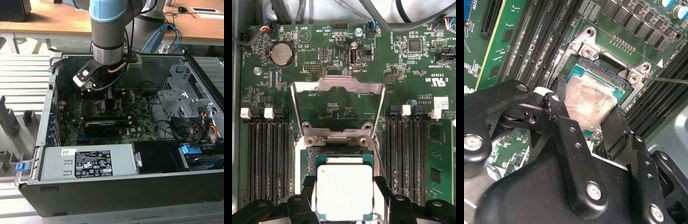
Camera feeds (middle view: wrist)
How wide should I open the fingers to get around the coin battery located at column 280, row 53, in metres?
0.022 metres
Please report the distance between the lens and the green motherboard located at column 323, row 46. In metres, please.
0.183 metres
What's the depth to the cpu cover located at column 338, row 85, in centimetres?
18.2 centimetres
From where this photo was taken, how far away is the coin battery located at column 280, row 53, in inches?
7.0 inches
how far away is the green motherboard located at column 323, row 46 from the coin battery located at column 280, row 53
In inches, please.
1.6 inches
